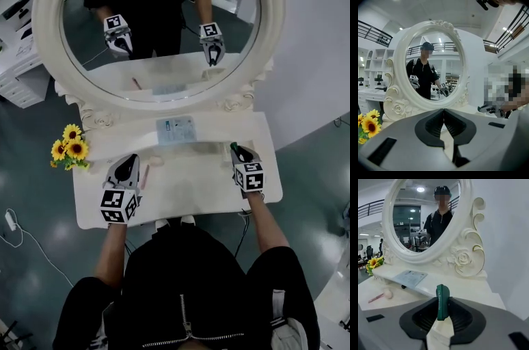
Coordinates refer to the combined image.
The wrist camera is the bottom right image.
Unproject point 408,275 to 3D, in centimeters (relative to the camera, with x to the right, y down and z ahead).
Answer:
(-16.7, 5.4, 27.6)

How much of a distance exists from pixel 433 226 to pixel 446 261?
0.704 m

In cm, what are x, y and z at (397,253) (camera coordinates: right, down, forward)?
(-26.7, -6.9, 32.0)

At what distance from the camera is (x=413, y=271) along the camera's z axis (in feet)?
1.040

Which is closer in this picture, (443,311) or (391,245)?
(443,311)

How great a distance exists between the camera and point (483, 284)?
228 millimetres

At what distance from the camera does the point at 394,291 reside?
29.1 cm

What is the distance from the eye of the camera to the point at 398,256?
0.327 metres

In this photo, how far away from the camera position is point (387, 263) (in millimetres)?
401

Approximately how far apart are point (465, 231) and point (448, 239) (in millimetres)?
67

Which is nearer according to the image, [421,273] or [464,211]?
[464,211]

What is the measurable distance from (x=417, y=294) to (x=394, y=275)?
0.497ft

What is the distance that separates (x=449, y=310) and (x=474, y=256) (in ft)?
0.652

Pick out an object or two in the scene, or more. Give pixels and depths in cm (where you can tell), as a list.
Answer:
- raised white shelf (469,285): 22.7 cm
- small pale round puff (387,293): 23.7 cm
- thin pink stick (376,297)
- slim dark green cosmetic tube (442,302): 9.3 cm
- pale blue card (410,278): 26.0 cm

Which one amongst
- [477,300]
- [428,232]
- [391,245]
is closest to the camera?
[477,300]

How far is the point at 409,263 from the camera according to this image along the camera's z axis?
31.8 cm

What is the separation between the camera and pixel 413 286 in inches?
8.48

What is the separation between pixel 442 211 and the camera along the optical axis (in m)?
0.680
